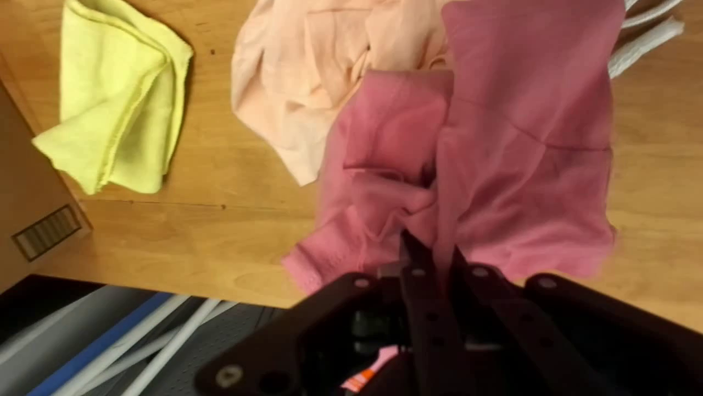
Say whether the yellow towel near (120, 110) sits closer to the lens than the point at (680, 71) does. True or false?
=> false
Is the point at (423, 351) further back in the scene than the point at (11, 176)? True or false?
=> false
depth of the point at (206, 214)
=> 474 millimeters
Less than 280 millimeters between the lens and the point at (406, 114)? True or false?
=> true
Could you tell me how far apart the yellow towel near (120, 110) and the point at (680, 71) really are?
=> 444 millimeters
